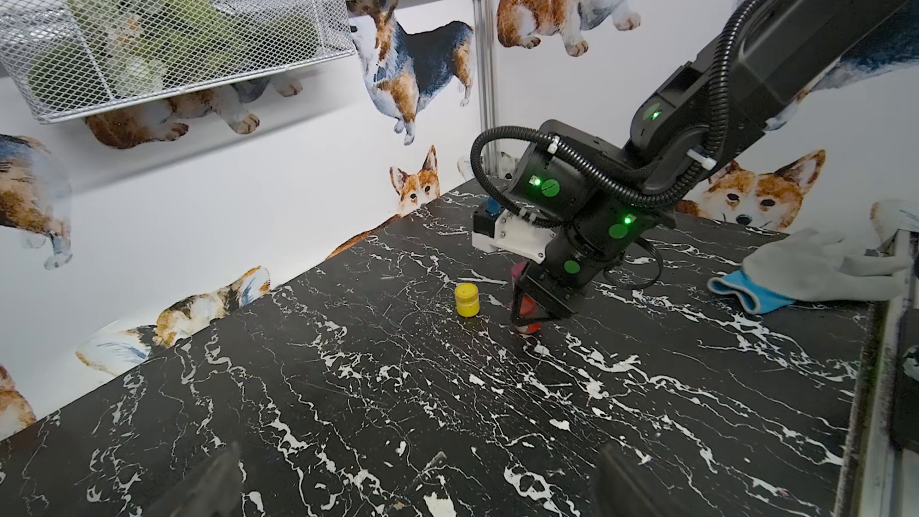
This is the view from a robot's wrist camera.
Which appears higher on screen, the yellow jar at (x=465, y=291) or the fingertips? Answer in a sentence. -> The yellow jar at (x=465, y=291) is higher in the frame.
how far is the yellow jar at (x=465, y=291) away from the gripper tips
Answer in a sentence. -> Distance from the claw tips to the yellow jar at (x=465, y=291) is estimated at 42.2 cm.
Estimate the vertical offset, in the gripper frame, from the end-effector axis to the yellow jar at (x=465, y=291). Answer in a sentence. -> The up/down move of the end effector in its own frame that lines it up with the yellow jar at (x=465, y=291) is 17.8 cm down.
